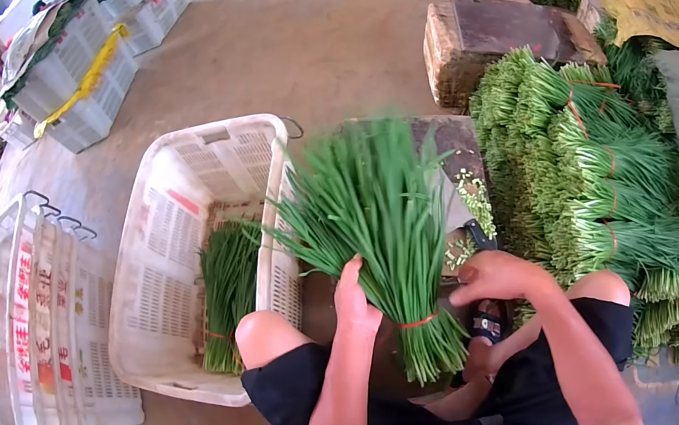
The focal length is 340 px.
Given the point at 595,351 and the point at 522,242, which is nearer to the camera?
the point at 595,351

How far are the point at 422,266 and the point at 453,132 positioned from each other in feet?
1.491

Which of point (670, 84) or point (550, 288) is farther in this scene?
point (670, 84)

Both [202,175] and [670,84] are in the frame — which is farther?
[202,175]

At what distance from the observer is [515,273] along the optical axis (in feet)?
1.338

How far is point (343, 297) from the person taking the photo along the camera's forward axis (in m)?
0.509

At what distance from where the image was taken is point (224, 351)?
869 millimetres

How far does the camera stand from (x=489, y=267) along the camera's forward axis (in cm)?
44.2

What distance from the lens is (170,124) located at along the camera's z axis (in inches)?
57.55

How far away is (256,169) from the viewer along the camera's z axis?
1.018 m

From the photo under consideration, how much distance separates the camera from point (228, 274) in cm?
95.8

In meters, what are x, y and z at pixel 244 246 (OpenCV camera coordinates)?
(-0.278, 0.094, 0.964)

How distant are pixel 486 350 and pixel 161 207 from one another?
3.255ft

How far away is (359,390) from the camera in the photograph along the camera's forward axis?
0.456 m

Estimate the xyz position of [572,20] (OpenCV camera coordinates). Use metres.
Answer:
(0.860, -0.801, 0.960)

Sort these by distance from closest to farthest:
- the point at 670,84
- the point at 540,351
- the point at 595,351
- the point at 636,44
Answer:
the point at 595,351 < the point at 540,351 < the point at 670,84 < the point at 636,44

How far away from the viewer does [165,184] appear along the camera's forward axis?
962 millimetres

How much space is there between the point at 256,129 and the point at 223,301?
19.07 inches

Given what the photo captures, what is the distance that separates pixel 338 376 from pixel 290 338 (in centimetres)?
9.9

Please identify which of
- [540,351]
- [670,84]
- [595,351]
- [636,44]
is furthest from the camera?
[636,44]

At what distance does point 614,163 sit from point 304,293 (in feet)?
2.966

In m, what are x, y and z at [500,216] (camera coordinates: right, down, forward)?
(0.482, 0.009, 0.945)

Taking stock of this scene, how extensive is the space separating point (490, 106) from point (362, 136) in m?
0.580
